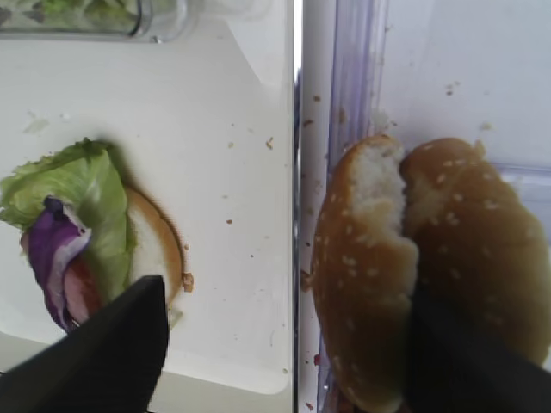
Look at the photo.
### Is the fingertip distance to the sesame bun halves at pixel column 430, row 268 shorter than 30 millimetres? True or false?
false

